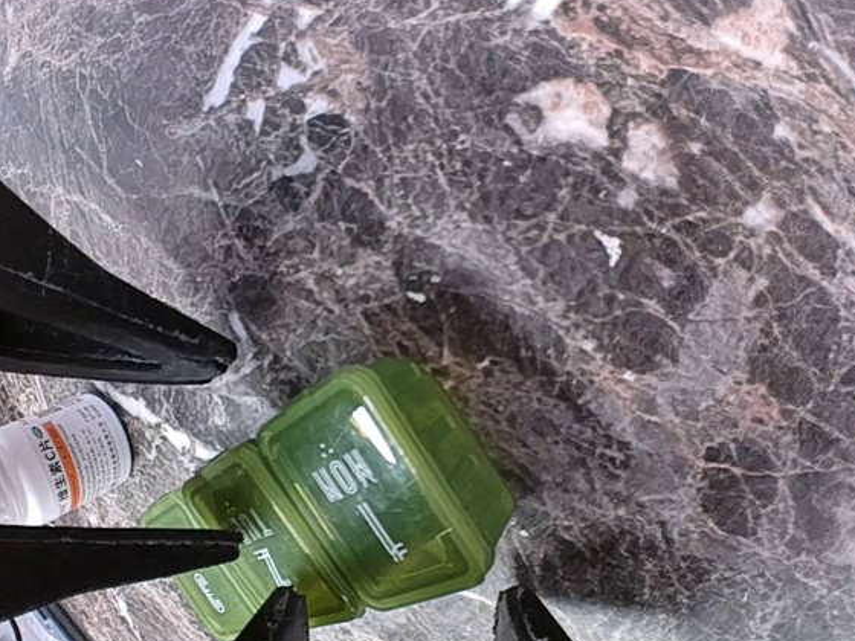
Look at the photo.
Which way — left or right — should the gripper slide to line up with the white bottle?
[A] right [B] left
B

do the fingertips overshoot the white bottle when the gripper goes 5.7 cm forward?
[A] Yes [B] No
A

